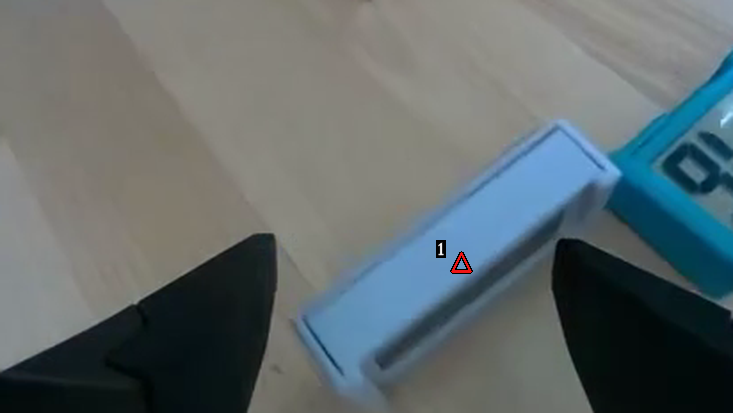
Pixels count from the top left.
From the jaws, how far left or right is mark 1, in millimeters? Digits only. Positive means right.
7
